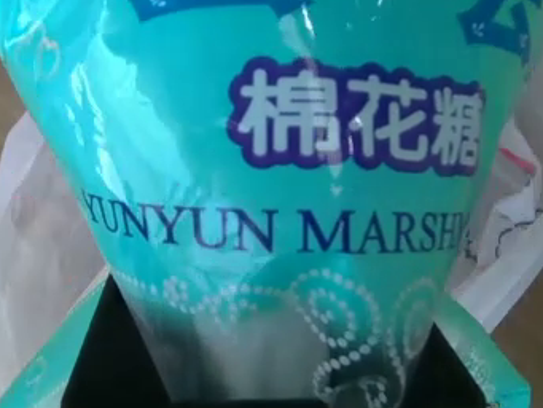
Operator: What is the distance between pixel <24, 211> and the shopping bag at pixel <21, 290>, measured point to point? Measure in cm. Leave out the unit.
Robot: 4
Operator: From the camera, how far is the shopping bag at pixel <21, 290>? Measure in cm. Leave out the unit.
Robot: 23
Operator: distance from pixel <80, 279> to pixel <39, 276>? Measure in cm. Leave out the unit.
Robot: 3
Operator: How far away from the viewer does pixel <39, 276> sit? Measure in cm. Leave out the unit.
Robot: 24
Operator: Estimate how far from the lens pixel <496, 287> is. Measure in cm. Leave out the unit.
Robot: 26
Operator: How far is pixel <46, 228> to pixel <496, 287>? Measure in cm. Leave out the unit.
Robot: 21
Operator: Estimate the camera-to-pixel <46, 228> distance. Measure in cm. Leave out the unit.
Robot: 24
